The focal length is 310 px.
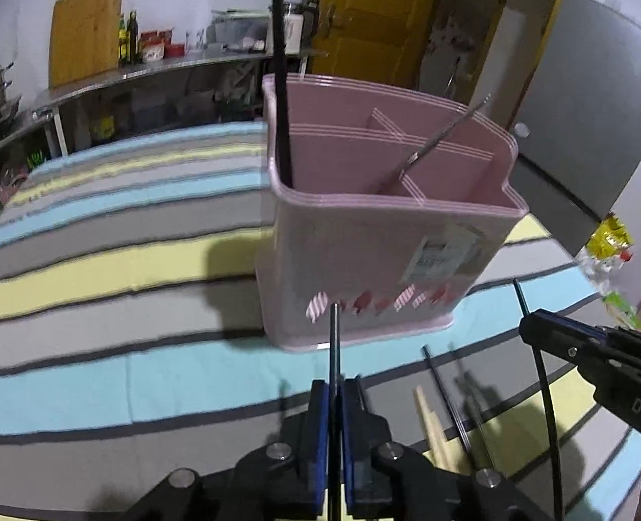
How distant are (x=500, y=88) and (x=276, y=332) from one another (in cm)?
306.5

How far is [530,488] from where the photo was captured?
0.438ft

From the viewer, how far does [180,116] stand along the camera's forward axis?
4.110ft

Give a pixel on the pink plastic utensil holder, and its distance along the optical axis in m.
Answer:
(378, 264), 0.157 m

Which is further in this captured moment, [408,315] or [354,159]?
[408,315]

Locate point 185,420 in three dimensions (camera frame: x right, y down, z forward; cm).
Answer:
(-7.8, 8.6, 14.8)

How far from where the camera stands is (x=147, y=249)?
0.233 m

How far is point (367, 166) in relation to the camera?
165mm

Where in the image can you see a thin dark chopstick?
[336,335]

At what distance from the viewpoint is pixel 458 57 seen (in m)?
3.086

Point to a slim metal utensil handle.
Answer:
[443, 134]

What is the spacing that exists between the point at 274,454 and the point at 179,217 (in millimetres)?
244

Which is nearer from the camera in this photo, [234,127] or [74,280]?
[74,280]

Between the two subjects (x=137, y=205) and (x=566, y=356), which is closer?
(x=566, y=356)

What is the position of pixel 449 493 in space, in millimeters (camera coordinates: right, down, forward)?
(33, 57, 58)

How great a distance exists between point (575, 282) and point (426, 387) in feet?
0.872

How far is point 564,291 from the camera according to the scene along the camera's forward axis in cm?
27.4

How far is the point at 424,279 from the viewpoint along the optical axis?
17.8 centimetres

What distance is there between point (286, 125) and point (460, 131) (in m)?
0.136

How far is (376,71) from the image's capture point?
1.577m
